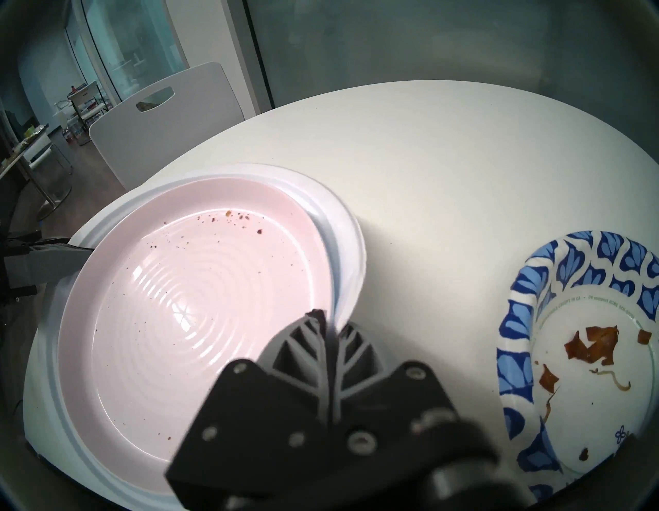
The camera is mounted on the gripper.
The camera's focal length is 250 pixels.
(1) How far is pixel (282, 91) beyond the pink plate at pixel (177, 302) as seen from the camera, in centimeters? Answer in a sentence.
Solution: Pixel (282, 91) is farther by 75.6 cm.
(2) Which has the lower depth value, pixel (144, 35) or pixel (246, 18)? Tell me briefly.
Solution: Going with pixel (246, 18).
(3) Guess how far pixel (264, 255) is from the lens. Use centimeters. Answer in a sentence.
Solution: I'd say 15.8 cm.
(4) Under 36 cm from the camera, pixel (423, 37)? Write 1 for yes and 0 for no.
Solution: 0
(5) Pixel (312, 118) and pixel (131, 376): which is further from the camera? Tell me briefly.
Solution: Farther: pixel (312, 118)
